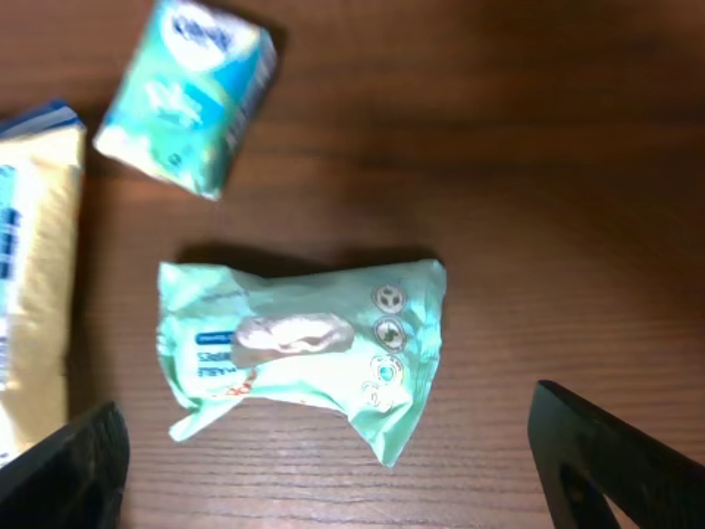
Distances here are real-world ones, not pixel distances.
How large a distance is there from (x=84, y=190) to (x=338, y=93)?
130 mm

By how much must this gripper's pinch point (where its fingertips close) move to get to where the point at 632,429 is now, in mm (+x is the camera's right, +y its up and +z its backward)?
(50, 9, 18)

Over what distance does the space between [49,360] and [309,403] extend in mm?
109

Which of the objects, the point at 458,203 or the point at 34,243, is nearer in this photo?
the point at 34,243

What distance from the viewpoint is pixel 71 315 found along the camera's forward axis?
21.7 centimetres

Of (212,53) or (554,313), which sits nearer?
(212,53)

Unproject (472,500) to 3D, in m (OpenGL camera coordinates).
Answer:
(0.051, -0.101, -0.207)

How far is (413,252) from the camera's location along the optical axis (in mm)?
213

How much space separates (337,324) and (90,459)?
4.18 inches

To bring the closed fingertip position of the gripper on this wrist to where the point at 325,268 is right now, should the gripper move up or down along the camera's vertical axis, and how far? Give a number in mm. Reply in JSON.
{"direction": "up", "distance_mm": 33}

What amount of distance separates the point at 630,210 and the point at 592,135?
0.117 ft

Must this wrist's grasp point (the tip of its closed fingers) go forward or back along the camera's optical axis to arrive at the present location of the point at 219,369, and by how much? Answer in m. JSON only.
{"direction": "forward", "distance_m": 0.082}

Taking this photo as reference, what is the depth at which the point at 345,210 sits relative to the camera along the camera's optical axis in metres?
0.21

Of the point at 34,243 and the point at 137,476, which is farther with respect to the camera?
the point at 137,476

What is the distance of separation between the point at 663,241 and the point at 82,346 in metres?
0.26

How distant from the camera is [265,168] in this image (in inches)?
8.53

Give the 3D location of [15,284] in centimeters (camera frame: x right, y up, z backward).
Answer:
(-12.6, -0.7, -16.8)

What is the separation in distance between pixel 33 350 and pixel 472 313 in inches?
7.07

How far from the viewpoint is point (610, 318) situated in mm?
208

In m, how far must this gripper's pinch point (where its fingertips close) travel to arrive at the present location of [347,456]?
0.13

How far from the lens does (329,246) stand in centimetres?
21.4

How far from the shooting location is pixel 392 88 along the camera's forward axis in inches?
8.52

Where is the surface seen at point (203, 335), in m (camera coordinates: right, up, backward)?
(-0.057, -0.027, -0.178)

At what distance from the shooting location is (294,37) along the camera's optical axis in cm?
21.9

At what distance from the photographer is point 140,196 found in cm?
21.9
